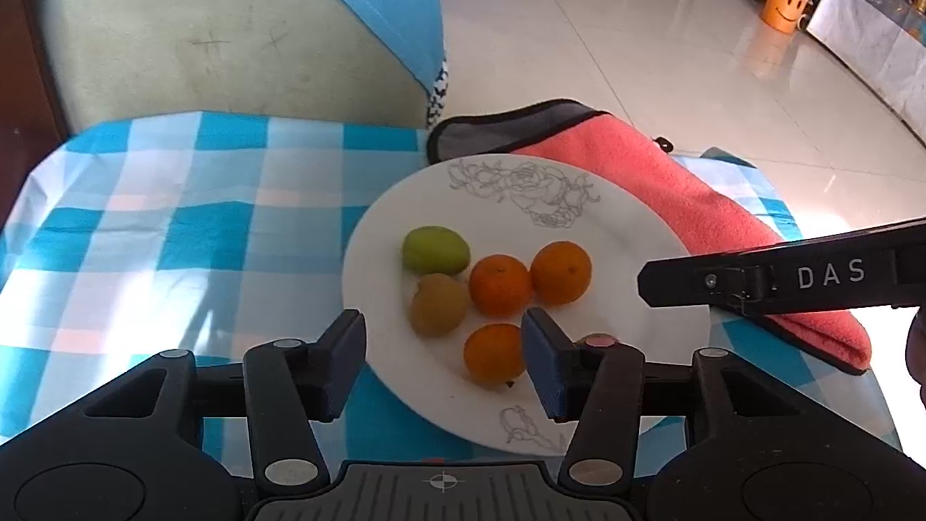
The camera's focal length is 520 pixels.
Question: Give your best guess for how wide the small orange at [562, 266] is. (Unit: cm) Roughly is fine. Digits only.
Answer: 3

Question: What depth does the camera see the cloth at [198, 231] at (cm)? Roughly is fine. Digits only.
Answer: 29

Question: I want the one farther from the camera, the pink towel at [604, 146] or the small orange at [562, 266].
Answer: pink towel

